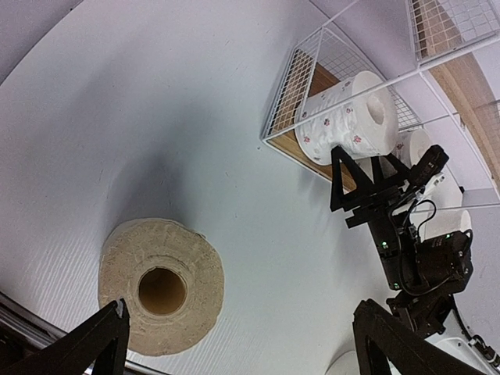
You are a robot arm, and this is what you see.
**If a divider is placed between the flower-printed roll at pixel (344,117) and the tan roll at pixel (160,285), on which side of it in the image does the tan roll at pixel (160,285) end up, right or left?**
Left

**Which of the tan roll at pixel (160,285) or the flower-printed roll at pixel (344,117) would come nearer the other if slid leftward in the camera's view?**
The flower-printed roll

